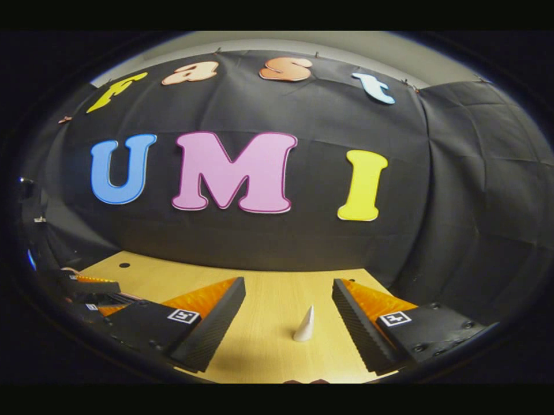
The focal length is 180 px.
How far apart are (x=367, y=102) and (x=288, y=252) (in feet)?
2.499

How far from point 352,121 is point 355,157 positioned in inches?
6.36

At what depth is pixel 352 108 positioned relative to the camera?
0.497 m

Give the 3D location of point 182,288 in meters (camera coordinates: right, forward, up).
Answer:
(-0.342, 0.474, -0.310)

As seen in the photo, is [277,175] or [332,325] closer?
[332,325]

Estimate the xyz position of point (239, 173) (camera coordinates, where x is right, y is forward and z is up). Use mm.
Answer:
(-119, 530, 121)

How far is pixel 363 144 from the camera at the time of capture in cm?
53.2

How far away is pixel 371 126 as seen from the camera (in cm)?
51.6

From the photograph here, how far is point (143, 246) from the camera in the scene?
1.897 feet

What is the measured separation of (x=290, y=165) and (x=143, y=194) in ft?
1.866

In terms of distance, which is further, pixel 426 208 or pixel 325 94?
pixel 426 208

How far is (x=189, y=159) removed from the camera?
50.1 centimetres

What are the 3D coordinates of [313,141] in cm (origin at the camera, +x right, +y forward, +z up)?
(11.5, 52.3, 24.7)

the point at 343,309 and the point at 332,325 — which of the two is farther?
the point at 332,325

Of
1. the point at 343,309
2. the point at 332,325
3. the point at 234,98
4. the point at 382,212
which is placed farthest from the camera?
the point at 382,212

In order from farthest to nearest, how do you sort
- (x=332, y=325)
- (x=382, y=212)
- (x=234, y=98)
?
(x=382, y=212)
(x=234, y=98)
(x=332, y=325)

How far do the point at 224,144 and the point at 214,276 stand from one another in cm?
51.9

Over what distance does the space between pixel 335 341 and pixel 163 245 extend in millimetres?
715

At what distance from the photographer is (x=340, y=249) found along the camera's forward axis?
63.4 cm

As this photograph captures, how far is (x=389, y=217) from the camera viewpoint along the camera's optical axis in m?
0.610

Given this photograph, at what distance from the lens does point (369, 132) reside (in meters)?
0.521

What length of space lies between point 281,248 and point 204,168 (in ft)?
1.349

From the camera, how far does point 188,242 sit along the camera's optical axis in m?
0.586
